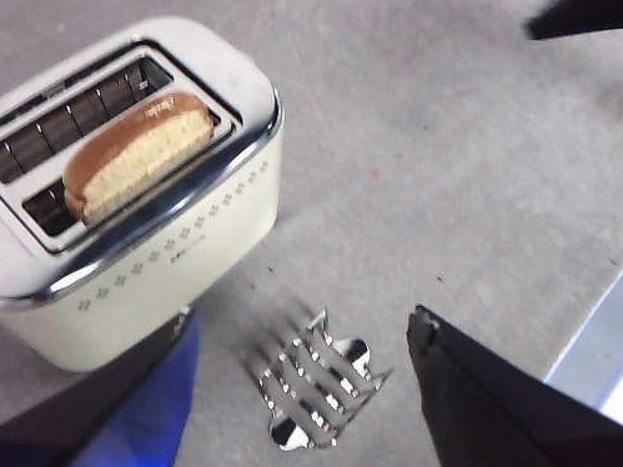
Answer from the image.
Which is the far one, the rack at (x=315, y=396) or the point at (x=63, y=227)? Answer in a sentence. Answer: The rack at (x=315, y=396) is the farther one.
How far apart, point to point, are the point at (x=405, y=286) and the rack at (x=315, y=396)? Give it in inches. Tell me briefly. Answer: About 5.4 in.
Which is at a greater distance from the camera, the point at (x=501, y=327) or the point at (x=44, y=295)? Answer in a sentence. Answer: The point at (x=501, y=327) is the farther one.
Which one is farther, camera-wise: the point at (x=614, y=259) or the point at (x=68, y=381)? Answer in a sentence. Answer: I'd go with the point at (x=614, y=259).
